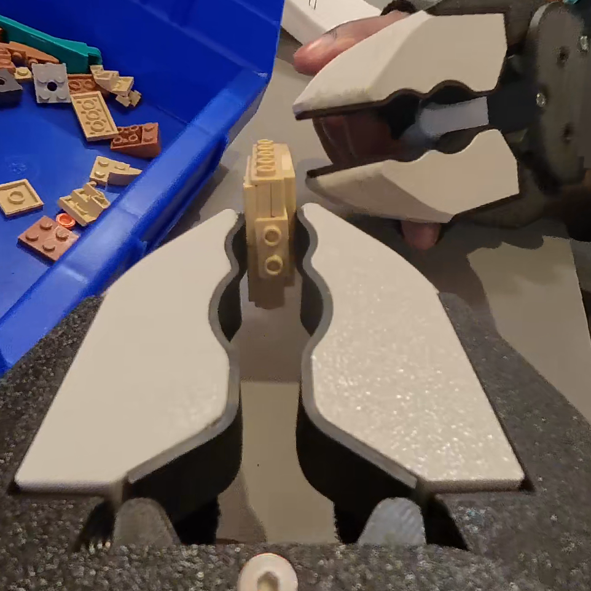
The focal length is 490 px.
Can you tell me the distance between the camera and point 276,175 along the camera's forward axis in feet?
0.39

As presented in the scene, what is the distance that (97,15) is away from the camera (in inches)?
9.79

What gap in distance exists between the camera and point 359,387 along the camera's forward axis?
0.08 metres

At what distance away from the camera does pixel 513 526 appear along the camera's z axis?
63 mm

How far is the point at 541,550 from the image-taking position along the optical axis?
0.06 m

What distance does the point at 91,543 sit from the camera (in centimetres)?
6.2

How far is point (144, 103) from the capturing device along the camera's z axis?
274 mm

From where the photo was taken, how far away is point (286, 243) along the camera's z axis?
0.12 m

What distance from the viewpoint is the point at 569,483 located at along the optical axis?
6.8cm
